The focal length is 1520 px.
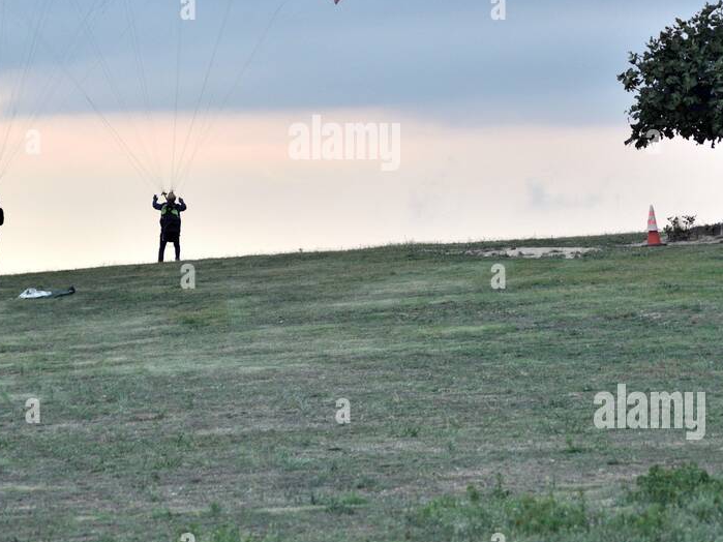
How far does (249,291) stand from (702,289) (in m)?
11.9

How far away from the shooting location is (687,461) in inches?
704

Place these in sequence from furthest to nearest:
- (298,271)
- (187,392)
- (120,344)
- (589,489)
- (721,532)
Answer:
(298,271), (120,344), (187,392), (589,489), (721,532)

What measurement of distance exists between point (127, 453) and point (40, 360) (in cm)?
997

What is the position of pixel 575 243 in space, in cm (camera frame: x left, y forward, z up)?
(-693, 4932, 89)

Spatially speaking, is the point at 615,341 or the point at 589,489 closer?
the point at 589,489

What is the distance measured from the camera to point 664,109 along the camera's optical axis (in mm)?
50092

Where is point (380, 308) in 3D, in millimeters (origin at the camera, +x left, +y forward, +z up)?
(-420, 34505, -851)

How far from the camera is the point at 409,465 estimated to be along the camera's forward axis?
59.9 ft

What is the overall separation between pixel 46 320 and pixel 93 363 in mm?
7896

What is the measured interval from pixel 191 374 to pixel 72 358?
3797mm

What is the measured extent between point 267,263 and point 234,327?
15202mm

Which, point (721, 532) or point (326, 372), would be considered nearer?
point (721, 532)

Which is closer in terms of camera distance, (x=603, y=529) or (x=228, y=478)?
(x=603, y=529)

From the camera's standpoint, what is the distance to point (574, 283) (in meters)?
37.1

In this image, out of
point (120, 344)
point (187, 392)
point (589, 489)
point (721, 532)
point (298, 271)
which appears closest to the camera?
point (721, 532)

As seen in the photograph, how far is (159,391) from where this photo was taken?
24820mm

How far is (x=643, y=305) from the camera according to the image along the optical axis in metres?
32.2

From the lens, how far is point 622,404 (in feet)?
70.7

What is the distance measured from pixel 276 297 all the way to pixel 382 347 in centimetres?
991

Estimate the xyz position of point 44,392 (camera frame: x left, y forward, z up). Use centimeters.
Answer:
(521, 2508, -200)

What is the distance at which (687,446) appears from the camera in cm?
1892

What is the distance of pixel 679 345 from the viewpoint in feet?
87.8
